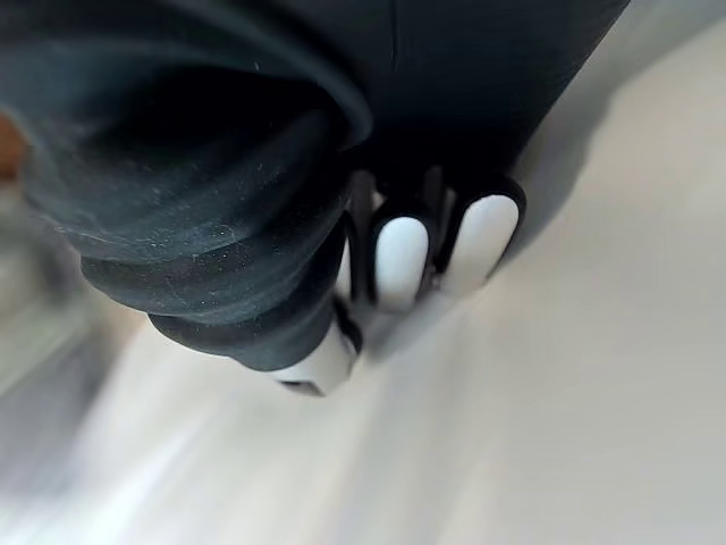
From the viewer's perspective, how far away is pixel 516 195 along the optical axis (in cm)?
8.6

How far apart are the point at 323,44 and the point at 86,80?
0.032 meters

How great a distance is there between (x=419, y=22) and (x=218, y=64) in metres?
0.036

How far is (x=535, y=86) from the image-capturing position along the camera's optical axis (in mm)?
76

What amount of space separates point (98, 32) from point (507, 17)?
0.212 feet

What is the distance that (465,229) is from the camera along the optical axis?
91 mm

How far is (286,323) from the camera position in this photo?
71mm

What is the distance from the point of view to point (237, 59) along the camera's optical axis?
0.045m

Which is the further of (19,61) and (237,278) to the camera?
(237,278)

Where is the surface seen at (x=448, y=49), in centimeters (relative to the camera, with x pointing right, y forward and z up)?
(1.8, 6.4, 4.5)

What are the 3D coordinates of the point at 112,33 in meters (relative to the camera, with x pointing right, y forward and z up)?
(-0.026, 0.037, 0.028)

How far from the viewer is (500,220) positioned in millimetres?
91

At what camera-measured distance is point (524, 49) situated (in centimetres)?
6.7

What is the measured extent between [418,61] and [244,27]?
0.035 metres

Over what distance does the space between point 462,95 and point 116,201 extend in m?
0.068

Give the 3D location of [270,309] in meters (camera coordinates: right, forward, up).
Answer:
(-0.016, 0.068, -0.004)

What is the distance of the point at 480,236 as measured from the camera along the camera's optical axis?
0.307 ft

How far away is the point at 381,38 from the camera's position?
0.057 meters

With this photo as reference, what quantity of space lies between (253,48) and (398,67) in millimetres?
31
